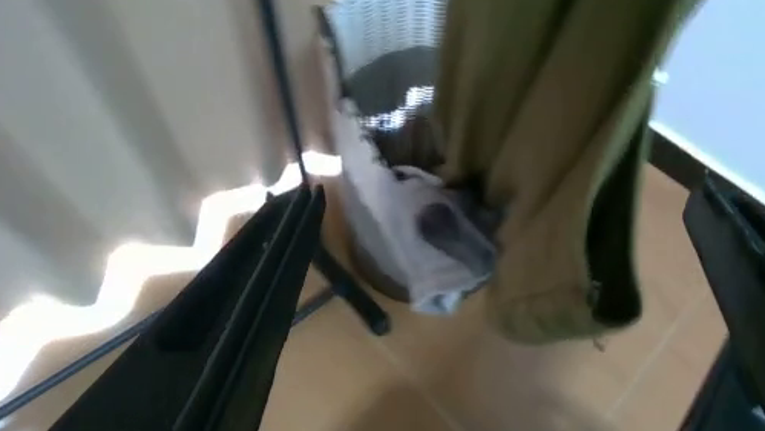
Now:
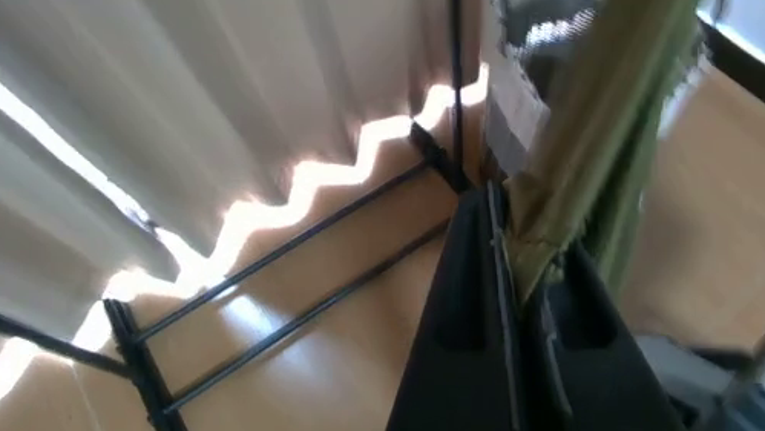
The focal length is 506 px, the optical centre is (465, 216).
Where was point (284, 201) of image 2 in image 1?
[91, 299]
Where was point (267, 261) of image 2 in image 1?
[59, 379]
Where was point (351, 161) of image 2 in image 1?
[188, 241]
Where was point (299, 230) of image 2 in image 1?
[111, 335]
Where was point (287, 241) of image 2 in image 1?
[92, 350]
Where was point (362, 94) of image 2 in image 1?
[200, 164]
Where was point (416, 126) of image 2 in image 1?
[273, 199]
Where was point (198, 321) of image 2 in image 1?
out of view
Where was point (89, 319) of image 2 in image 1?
out of view
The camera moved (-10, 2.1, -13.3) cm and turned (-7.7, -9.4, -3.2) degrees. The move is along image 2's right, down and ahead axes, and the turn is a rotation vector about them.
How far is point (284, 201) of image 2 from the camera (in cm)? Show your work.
In image 1: (91, 299)
Lens distortion: small
Corrected for the turn = (91, 299) rotated by (7.7, 9.4, 3.2) degrees = (207, 209)
Disparity in x = 207 - 284 = -77 px
Pixels from centre = 207 - 465 = -258 px
Depth = (focal length · move right - pixels from centre · move ahead) / disparity = (506 · (-10) - (-258) · (-13.3)) / (-77) = (-5060 - 3431.4) / (-77) = -8491.4 / (-77) = 110.3 cm
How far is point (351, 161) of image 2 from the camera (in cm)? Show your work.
In image 1: (188, 241)
Lens distortion: small
Corrected for the turn = (188, 241) rotated by (7.7, 9.4, 3.2) degrees = (288, 161)
Disparity in x = 288 - 351 = -63 px
Pixels from centre = 288 - 465 = -177 px
Depth = (focal length · move right - pixels from centre · move ahead) / disparity = (506 · (-10) - (-177) · (-13.3)) / (-63) = (-5060 - 2354.1) / (-63) = -7414.1 / (-63) = 117.7 cm
